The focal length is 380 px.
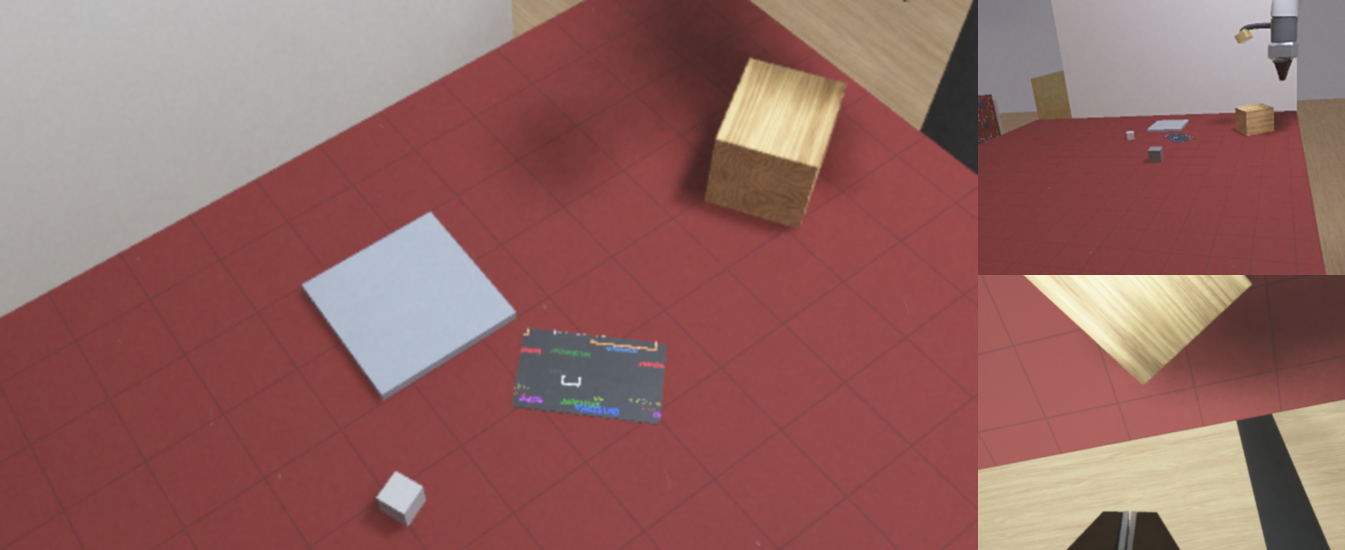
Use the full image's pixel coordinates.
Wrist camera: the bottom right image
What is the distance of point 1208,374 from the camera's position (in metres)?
0.23

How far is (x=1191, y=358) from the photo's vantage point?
229 millimetres

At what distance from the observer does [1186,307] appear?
0.15 metres

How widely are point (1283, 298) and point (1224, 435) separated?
1060 millimetres

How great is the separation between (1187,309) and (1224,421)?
0.351ft

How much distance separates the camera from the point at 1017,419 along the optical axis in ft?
0.84

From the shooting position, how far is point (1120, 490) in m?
1.38

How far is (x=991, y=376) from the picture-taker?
24.3 centimetres

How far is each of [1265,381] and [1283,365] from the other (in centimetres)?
1.4

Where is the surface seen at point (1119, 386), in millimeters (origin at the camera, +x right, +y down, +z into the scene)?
(-26, -16, 240)

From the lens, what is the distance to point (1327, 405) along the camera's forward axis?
118.1 centimetres

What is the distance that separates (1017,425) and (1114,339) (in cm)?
12.8

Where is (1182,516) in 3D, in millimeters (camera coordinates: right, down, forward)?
(81, 395, 1421)

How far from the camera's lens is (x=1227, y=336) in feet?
0.73

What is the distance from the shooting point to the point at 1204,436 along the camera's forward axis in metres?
1.26

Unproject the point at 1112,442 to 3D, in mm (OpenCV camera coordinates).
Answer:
(-33, 20, 259)
